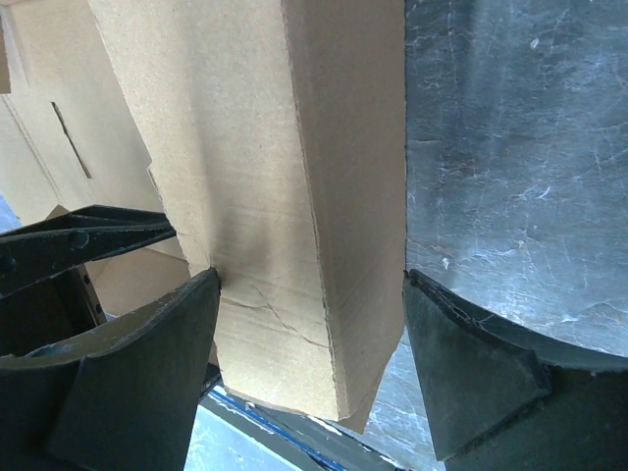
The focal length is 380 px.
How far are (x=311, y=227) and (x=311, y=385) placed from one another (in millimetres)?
74

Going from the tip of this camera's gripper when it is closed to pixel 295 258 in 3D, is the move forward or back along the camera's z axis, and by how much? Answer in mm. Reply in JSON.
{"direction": "back", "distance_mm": 29}

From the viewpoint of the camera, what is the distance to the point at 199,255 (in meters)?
0.145

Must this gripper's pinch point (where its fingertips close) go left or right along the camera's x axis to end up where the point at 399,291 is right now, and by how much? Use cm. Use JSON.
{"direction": "right", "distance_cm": 4.3}

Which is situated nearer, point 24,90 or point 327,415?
point 327,415

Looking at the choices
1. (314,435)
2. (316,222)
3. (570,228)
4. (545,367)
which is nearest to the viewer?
(545,367)

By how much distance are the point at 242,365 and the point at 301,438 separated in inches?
9.18

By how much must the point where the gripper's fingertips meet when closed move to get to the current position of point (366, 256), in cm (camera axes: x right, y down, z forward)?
(2.1, -1.0, -0.9)

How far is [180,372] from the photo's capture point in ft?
0.347

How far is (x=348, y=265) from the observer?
0.129 metres

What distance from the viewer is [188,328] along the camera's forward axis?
4.45 inches

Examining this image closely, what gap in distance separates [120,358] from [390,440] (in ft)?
0.860

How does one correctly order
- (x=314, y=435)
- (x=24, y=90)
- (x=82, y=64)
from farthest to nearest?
(x=314, y=435), (x=24, y=90), (x=82, y=64)

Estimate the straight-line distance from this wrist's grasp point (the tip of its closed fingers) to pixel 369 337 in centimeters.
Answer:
3.6

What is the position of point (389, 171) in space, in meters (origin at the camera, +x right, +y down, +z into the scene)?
(0.028, -0.024, 0.143)

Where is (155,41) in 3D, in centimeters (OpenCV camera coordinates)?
(-4.3, -5.4, 10.4)

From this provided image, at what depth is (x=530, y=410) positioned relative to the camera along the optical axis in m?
0.063

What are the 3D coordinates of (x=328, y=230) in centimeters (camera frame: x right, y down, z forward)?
(0.4, -0.2, 11.4)

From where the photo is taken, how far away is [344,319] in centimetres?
13.5

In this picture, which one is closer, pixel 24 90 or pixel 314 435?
pixel 24 90

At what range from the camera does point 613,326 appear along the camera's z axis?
5.87 inches

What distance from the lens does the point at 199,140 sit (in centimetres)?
11.5

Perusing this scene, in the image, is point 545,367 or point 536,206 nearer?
point 545,367

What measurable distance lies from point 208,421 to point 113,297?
0.868 feet

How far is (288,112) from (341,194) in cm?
3.1

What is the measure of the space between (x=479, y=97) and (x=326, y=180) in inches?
2.62

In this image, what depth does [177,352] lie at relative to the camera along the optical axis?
0.338 ft
